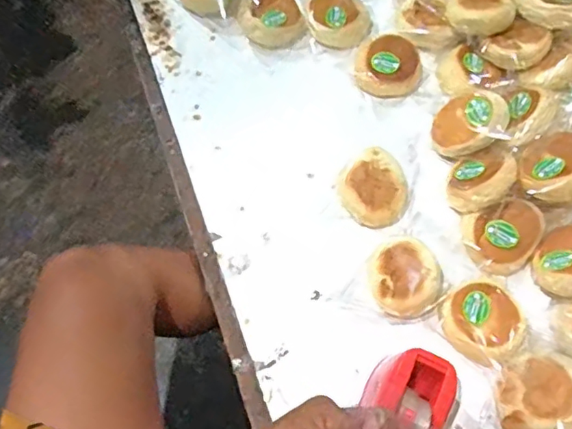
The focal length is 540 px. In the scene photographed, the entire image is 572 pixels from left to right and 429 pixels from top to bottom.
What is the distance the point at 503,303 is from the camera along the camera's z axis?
0.609 metres

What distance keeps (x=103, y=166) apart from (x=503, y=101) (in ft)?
2.338

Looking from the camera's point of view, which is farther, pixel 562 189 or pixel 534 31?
pixel 534 31

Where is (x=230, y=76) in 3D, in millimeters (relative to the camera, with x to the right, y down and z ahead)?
(-79, -197, 774)

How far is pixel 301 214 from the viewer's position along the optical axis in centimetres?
69.9

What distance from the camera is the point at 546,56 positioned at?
2.470ft

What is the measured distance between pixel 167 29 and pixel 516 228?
21.92 inches

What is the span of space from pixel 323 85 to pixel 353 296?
1.016 feet

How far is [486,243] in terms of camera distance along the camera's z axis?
640 millimetres

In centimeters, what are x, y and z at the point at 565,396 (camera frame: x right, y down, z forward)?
(27.2, 17.7, 52.6)

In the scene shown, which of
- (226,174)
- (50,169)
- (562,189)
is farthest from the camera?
(50,169)

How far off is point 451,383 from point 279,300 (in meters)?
0.220

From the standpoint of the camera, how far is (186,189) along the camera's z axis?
0.693 meters

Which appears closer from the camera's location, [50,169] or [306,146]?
[306,146]

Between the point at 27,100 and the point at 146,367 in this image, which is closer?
the point at 146,367

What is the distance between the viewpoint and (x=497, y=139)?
2.194 feet

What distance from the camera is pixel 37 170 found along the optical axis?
3.371ft

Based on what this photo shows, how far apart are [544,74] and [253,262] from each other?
18.89 inches

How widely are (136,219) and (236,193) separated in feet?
1.311

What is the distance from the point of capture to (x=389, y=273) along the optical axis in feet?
2.039

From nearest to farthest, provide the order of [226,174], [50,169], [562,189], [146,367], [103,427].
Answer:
1. [103,427]
2. [146,367]
3. [562,189]
4. [226,174]
5. [50,169]

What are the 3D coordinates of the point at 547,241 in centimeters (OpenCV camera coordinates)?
(31.1, 3.2, 63.8)

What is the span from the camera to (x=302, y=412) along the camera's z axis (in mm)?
366
